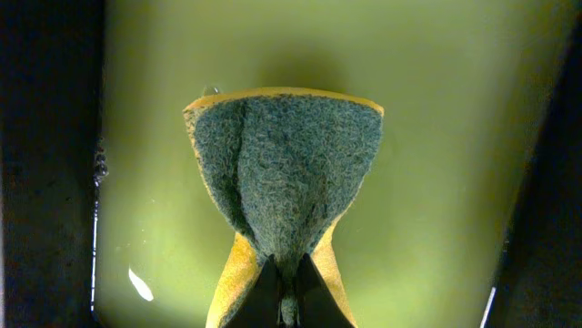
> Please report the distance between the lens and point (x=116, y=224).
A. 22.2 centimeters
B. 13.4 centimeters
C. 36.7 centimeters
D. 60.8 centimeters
B
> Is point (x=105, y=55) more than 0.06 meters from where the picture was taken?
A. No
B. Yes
B
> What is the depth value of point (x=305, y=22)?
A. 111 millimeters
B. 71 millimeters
A
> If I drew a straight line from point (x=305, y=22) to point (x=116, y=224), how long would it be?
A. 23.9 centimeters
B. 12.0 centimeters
B
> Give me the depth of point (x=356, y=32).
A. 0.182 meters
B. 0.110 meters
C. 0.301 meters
B
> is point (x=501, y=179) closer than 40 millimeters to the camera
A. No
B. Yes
A
